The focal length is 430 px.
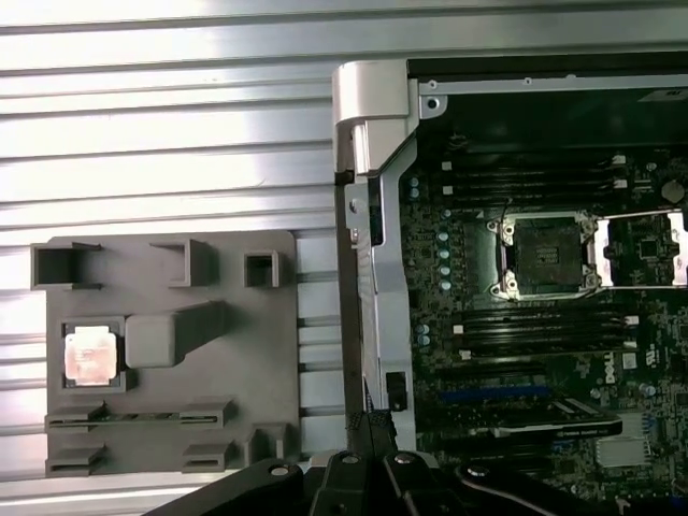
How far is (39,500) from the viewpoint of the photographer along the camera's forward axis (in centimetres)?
37.1

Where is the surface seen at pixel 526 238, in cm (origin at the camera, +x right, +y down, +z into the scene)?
(15.8, -2.2, 36.5)

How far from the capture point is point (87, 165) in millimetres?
381

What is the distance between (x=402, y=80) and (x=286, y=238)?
0.195 meters

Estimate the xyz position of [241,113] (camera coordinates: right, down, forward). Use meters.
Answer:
(-0.092, -0.136, 0.384)

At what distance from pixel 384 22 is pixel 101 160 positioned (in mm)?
287

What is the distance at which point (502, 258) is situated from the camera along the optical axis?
0.362 meters

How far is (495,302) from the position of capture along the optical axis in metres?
0.364

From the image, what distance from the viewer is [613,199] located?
0.367 metres

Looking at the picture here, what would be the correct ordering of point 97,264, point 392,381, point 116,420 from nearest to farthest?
1. point 392,381
2. point 116,420
3. point 97,264

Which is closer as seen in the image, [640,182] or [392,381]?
[392,381]

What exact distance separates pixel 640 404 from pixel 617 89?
0.283m

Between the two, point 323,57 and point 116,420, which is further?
point 323,57

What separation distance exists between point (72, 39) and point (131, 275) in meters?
0.224

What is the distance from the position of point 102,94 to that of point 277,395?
31.4 centimetres

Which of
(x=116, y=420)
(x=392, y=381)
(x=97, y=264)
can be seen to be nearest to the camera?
(x=392, y=381)

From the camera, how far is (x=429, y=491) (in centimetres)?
9.4

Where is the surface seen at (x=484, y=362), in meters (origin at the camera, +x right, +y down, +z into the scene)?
(0.120, 0.084, 0.361)

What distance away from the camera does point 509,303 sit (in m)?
0.364

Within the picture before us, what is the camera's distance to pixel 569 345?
1.187 ft

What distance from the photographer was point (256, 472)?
0.103 m

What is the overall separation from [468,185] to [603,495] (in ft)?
0.956

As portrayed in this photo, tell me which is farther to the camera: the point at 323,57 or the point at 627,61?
the point at 323,57
